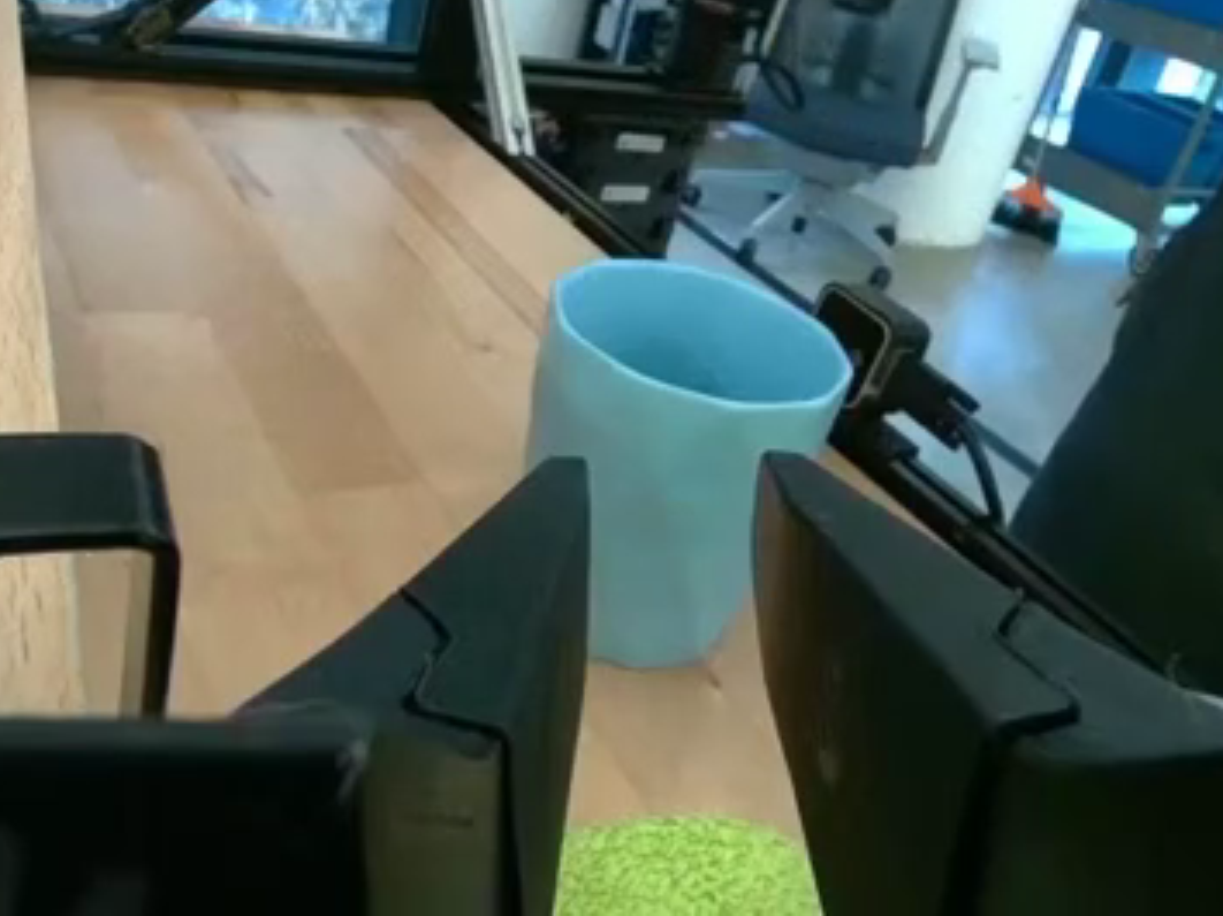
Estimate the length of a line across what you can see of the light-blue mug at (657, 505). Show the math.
True size ~ 12.3 cm
Edge pixels: (618, 663), (716, 274)
Apparent size = sqrt((716 - 618)**2 + (663 - 274)**2) = 401 px
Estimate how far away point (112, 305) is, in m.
0.443
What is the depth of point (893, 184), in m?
3.163
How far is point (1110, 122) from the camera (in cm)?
347.2
